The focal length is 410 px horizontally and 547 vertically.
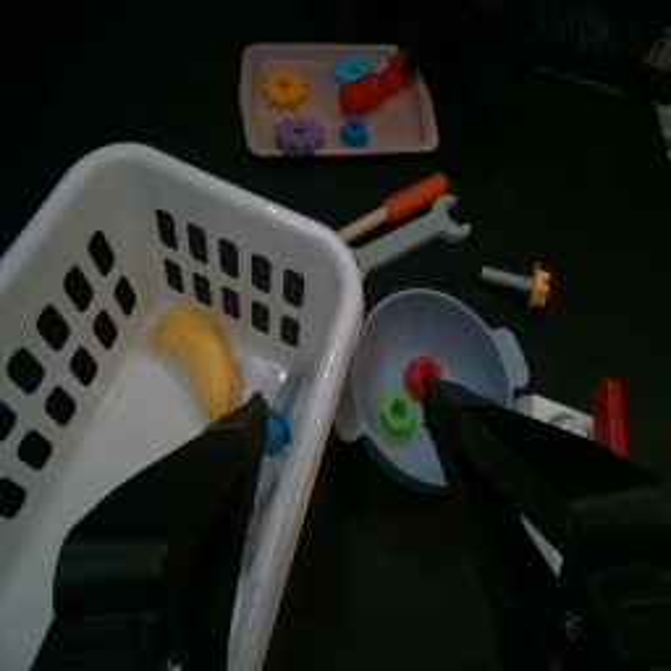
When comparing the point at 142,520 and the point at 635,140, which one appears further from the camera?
the point at 635,140

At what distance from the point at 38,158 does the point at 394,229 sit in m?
0.358

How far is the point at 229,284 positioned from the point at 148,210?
0.067 metres

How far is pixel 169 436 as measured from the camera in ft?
1.025

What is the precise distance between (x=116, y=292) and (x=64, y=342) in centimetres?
4.9

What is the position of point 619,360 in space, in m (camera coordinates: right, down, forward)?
(0.265, 0.015, 0.381)

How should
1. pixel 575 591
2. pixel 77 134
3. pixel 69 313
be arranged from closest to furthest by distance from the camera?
pixel 575 591, pixel 69 313, pixel 77 134

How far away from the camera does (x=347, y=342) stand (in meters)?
0.225

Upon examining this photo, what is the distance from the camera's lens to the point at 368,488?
1.030ft

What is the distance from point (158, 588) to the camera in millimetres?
60

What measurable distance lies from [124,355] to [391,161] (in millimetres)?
304

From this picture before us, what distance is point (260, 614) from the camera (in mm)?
172

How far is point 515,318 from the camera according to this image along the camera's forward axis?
0.388 metres

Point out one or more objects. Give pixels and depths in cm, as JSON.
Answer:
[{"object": "grey bowl", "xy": [436, 355], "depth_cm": 34.4}, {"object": "banana", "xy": [197, 363], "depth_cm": 31.1}, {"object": "white basket", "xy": [108, 289], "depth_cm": 29.8}, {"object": "orange wrench", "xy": [404, 210], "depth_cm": 40.5}]

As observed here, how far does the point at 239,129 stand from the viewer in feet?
1.454

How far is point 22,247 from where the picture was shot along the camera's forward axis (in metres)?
0.229

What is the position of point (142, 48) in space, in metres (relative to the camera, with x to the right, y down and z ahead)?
(-0.227, -0.255, 0.477)

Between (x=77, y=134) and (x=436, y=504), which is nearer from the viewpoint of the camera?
(x=436, y=504)
